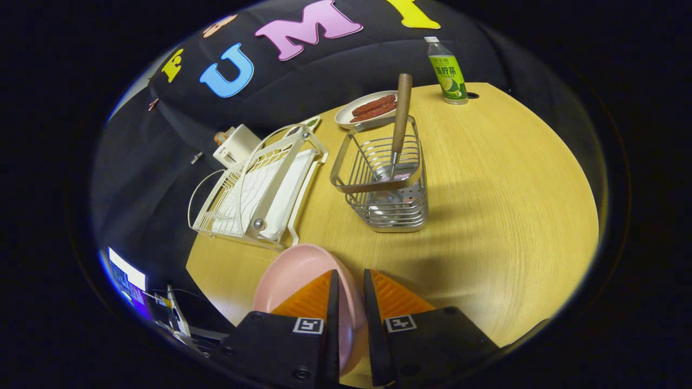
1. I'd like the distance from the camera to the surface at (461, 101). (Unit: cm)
About 26.1 cm
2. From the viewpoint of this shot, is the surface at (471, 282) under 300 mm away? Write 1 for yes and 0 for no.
1
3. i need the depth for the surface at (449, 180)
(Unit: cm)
About 19.6 cm
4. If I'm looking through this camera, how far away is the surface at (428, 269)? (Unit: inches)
About 5.9 in
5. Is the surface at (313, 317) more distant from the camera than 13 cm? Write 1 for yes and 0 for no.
0
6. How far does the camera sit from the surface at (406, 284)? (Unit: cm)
About 15.2 cm
